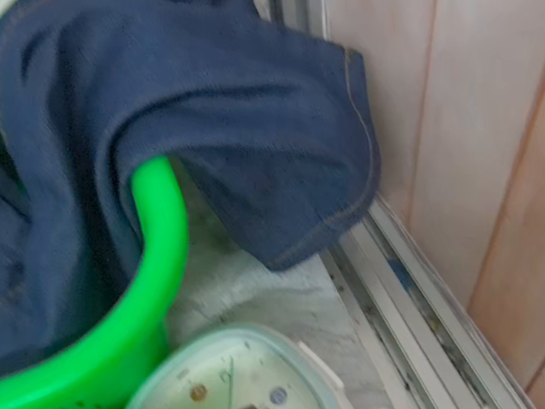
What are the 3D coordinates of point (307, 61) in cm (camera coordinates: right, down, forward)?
(1.8, -7.0, 28.4)

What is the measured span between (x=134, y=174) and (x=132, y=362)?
0.076 m

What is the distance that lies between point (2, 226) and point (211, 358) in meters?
0.143

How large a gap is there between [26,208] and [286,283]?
157 mm

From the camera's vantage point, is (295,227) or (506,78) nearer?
(506,78)

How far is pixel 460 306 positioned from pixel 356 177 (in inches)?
4.72

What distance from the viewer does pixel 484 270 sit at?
27.8 centimetres

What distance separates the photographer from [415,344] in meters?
0.268

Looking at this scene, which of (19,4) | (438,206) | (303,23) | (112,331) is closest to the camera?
(112,331)

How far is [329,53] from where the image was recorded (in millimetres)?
300

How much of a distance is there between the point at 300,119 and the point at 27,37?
0.413 feet

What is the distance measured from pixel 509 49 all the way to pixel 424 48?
0.202ft

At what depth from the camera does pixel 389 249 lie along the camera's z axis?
0.353 m

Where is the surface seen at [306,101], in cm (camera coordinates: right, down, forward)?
(1.5, -4.3, 24.2)

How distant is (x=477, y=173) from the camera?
0.260m

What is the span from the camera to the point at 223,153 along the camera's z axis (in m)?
0.229

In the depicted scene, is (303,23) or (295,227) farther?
(303,23)

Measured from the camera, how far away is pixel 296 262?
28.1cm

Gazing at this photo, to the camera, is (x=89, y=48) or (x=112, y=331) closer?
(x=112, y=331)

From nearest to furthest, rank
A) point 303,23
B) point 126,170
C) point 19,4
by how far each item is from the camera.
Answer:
point 126,170 < point 19,4 < point 303,23

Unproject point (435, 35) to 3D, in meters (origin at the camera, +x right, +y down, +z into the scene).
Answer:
(0.079, -0.075, 0.261)

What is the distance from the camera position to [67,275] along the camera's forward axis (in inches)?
8.33

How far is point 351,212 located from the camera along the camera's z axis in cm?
26.9
